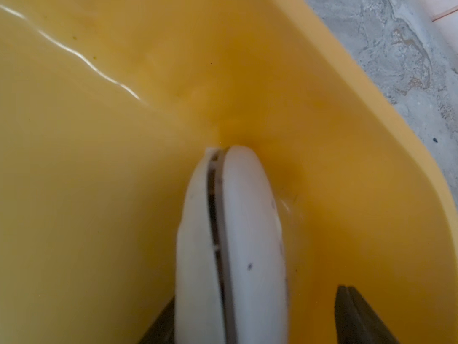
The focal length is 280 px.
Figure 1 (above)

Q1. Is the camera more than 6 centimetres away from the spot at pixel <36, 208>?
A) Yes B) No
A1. A) Yes

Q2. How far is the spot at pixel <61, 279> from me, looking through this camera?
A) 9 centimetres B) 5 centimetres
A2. A) 9 centimetres

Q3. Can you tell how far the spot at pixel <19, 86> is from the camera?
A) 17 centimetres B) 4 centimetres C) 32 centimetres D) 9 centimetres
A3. D) 9 centimetres

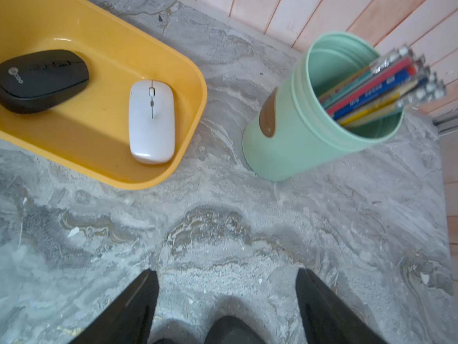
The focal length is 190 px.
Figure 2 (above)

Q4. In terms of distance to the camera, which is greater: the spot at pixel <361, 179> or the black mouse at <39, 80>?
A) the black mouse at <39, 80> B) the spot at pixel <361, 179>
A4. B) the spot at pixel <361, 179>

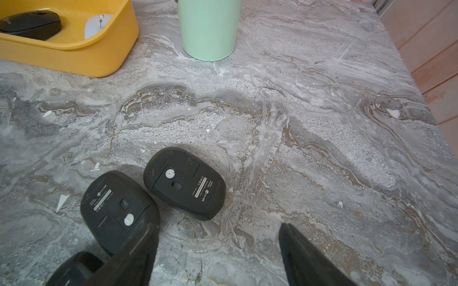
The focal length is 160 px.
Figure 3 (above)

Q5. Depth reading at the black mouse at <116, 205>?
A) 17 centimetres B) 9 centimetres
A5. A) 17 centimetres

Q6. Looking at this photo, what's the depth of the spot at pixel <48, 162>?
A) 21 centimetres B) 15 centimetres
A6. A) 21 centimetres

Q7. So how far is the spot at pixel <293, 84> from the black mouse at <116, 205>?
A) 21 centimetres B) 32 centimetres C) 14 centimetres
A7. B) 32 centimetres

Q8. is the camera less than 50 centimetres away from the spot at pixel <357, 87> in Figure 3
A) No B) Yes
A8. B) Yes

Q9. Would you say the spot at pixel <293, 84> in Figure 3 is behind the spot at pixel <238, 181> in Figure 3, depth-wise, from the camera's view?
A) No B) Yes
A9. B) Yes

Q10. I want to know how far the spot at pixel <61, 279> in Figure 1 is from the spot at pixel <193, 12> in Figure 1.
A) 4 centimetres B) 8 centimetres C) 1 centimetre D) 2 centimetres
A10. B) 8 centimetres

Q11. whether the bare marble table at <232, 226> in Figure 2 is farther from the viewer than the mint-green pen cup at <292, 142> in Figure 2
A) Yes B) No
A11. A) Yes

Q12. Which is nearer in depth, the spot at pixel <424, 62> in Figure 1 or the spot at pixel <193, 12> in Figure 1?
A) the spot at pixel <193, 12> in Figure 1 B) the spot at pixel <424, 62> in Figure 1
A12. A) the spot at pixel <193, 12> in Figure 1

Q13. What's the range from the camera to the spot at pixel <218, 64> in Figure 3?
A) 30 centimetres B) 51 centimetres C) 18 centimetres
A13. A) 30 centimetres

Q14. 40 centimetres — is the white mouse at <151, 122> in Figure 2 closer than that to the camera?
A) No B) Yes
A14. B) Yes

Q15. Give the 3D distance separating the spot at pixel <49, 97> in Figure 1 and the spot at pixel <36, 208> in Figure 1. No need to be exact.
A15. 3 centimetres

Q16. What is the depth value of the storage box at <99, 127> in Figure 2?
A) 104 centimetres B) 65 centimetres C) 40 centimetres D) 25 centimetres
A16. D) 25 centimetres

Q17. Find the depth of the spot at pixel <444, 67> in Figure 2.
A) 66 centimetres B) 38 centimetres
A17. B) 38 centimetres

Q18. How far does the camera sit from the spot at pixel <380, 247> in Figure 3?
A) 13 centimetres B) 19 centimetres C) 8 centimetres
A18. B) 19 centimetres

